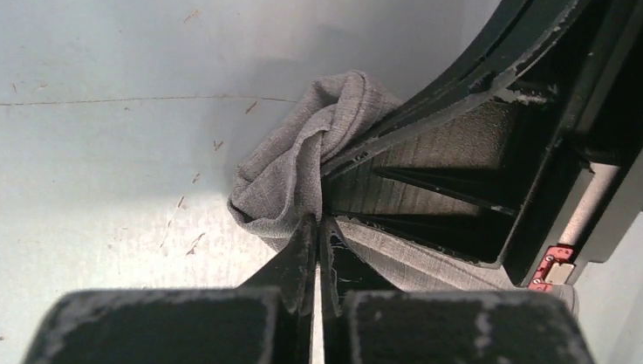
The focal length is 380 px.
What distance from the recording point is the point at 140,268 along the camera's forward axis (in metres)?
0.151

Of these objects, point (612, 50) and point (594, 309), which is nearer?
point (612, 50)

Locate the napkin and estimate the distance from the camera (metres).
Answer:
(299,165), 0.143 metres

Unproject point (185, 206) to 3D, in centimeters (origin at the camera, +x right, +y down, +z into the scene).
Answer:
(-5.4, 1.0, 14.9)

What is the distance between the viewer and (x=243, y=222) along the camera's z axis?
0.154 m

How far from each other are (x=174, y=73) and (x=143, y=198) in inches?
1.89

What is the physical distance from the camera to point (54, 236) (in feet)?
0.438

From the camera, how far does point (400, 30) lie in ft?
0.527

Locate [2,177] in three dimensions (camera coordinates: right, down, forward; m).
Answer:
(-0.103, -0.001, 0.121)

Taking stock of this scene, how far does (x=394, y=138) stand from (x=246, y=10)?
69mm

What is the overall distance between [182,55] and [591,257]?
0.493ft

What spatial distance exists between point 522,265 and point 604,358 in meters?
0.419

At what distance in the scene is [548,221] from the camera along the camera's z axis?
114mm

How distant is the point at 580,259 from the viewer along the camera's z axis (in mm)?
117

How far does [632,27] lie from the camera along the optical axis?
0.307 feet

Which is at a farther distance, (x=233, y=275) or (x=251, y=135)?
(x=233, y=275)

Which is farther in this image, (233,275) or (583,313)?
(583,313)

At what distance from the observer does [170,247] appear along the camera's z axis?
15.3 centimetres
